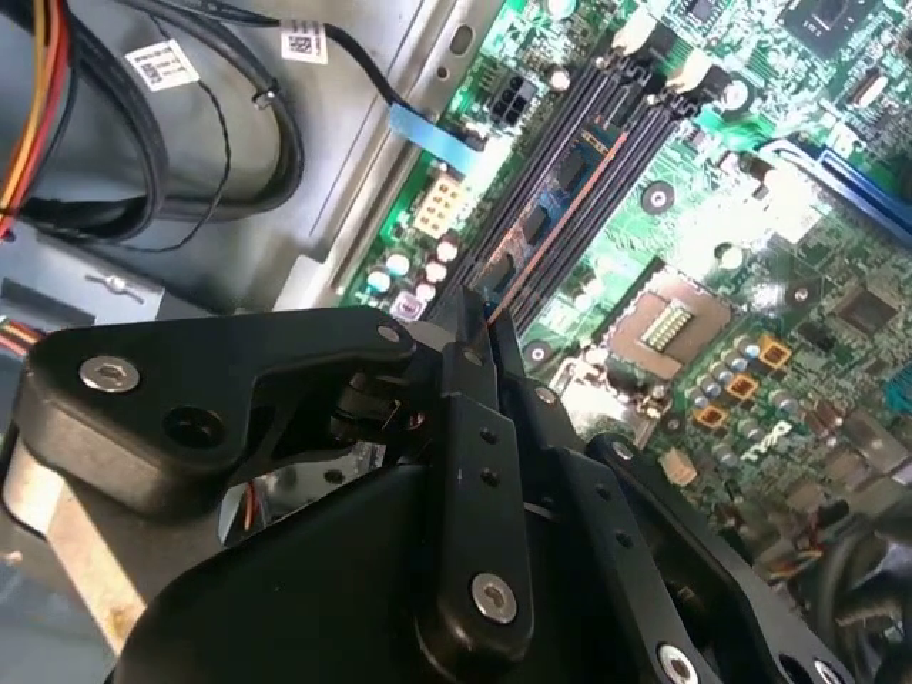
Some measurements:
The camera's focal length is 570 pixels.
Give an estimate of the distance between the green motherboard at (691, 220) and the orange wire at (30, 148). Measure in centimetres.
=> 20.5 cm.
